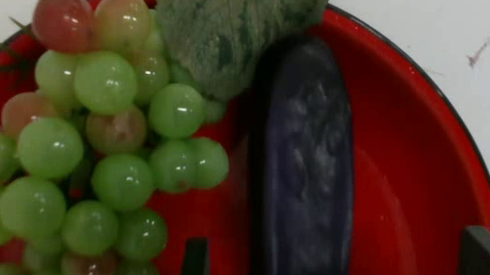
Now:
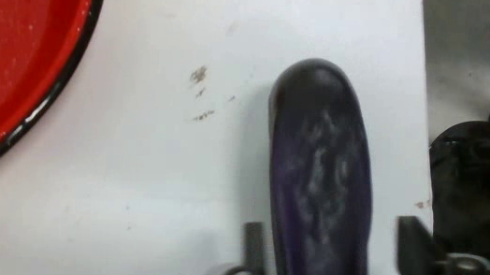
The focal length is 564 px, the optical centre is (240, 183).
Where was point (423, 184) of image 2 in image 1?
out of view
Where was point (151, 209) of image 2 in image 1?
out of view
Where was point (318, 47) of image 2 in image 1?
out of view
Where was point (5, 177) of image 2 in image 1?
out of view
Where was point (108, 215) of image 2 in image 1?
out of view
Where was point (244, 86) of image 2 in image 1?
out of view
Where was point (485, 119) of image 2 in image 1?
out of view
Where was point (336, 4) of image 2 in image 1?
out of view
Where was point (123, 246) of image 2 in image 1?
out of view
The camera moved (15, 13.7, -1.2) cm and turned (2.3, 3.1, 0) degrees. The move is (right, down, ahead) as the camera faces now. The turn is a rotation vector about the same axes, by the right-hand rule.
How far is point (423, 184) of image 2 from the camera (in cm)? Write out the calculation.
In image 1: out of view, so can't triangulate
Estimated depth ≈ 25.9 cm
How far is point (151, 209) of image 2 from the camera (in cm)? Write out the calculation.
In image 1: out of view, so can't triangulate
Estimated depth ≈ 24.6 cm
